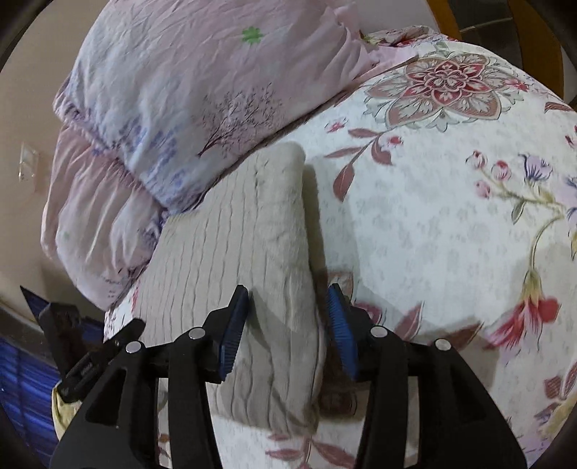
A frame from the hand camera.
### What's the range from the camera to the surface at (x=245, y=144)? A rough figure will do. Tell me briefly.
About 11 inches.

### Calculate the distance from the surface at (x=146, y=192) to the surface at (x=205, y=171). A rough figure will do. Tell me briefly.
Around 6 inches.

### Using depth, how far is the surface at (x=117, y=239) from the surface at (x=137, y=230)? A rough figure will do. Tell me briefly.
Roughly 2 inches.

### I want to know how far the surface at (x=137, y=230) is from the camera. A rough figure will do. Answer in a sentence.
The camera is 13 inches from the surface at (x=137, y=230).

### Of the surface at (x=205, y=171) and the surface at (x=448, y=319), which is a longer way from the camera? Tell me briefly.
The surface at (x=205, y=171), by depth.

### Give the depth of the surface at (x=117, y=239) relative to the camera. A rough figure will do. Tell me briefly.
About 13 inches from the camera.

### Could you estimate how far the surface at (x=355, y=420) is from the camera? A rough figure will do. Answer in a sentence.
I'd say 4 inches.

